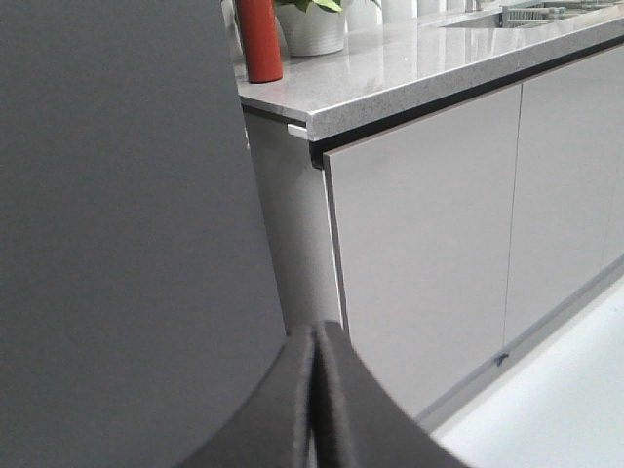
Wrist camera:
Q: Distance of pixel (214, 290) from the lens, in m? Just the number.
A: 0.687
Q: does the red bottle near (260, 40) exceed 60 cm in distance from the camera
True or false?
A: True
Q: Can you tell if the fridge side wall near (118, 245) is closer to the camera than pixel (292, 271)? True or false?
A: True
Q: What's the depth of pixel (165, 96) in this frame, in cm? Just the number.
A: 55.7
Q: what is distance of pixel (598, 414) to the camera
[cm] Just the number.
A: 114.8
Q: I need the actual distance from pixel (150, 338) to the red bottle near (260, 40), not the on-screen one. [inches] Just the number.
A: 23.6
